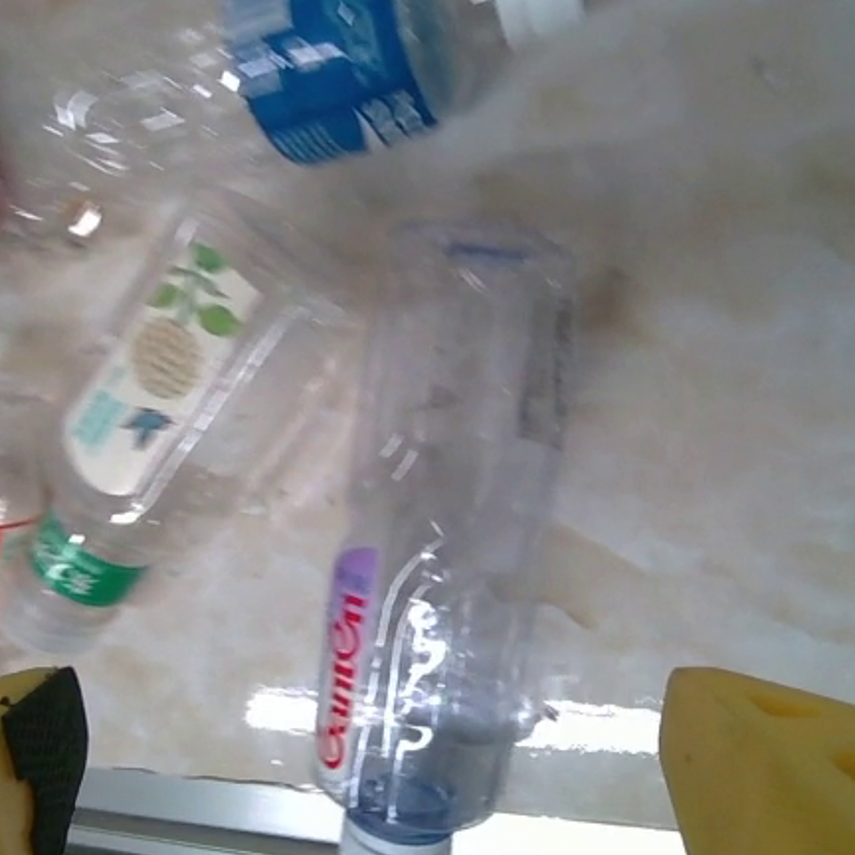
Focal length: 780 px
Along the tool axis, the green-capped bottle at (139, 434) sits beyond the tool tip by 126 mm.
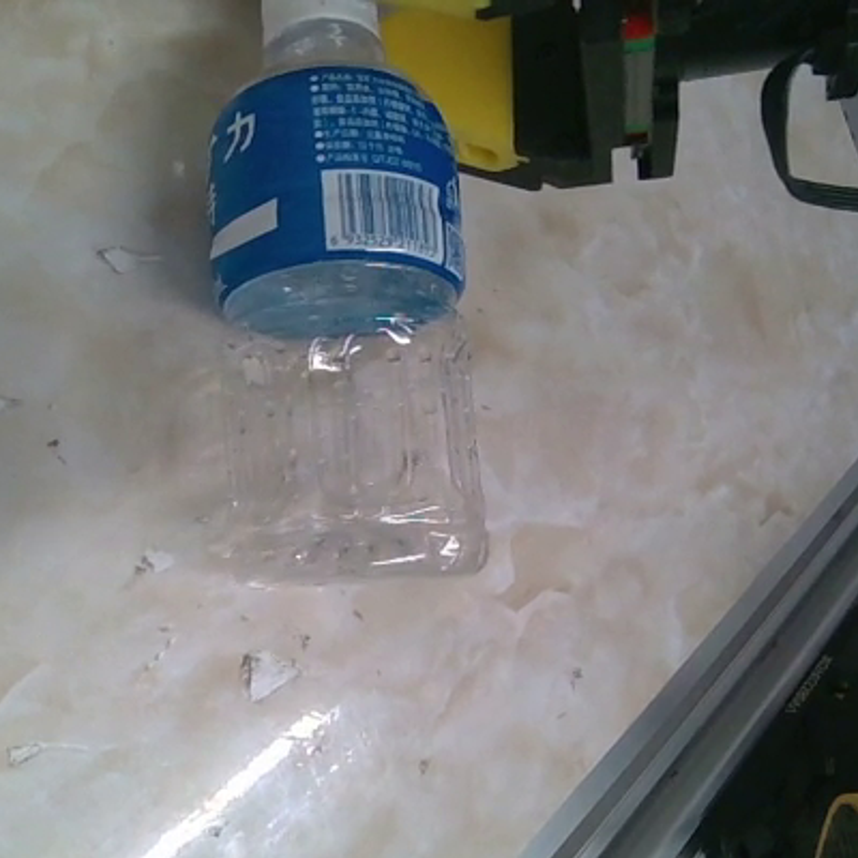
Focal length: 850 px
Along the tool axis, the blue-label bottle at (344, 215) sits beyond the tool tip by 128 mm.
